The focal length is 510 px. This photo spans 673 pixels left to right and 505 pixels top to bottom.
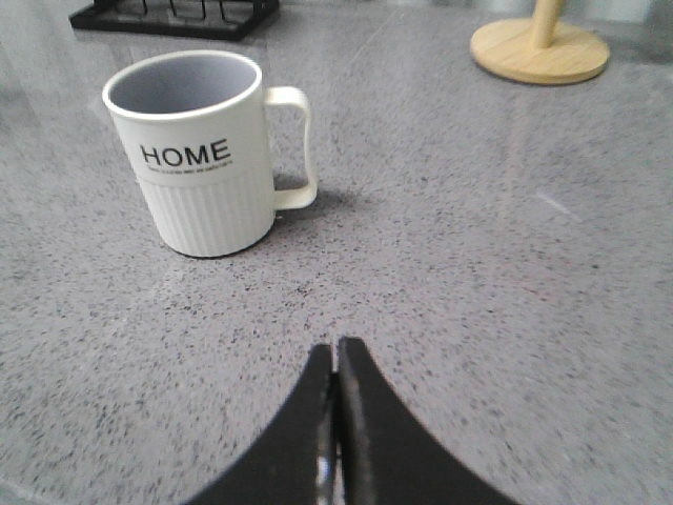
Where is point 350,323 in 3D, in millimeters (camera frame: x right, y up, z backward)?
(5, -42, -263)

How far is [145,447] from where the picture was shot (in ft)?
0.715

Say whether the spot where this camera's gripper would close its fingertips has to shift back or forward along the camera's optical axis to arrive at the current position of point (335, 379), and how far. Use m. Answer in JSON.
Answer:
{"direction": "back", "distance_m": 0.022}

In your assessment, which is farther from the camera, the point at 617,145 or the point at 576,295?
the point at 617,145

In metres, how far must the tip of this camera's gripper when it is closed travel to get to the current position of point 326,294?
0.162

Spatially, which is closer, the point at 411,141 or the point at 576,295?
the point at 576,295

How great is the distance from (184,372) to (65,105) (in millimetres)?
345

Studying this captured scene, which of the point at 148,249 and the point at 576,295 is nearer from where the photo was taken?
the point at 576,295

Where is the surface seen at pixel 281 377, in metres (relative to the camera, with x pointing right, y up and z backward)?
(-0.028, -0.063, -0.241)

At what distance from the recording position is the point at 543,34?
1.531 feet

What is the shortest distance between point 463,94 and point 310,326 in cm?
28.0

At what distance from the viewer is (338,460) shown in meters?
0.095

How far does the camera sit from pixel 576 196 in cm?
33.4

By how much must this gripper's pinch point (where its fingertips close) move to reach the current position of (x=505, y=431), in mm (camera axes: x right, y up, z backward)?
(68, -47, -99)

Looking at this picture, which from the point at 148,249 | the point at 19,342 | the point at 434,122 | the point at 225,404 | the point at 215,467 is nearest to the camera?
the point at 215,467

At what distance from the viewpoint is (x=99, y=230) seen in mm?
329

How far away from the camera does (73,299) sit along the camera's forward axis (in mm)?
285

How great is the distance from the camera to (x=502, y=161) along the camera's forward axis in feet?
1.209

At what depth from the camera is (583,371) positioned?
0.236 meters

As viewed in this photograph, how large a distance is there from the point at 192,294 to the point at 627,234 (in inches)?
9.93

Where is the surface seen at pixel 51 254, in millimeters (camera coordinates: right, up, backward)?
(-175, -8, -315)

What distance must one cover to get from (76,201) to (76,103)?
16.8 cm

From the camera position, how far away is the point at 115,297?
285 mm

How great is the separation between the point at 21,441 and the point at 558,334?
24.8 cm

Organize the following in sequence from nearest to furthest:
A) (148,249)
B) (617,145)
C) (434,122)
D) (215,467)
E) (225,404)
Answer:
(215,467)
(225,404)
(148,249)
(617,145)
(434,122)

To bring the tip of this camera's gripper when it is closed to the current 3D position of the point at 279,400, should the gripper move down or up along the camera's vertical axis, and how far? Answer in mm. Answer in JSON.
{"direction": "down", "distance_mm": 39}

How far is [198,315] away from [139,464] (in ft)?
0.261
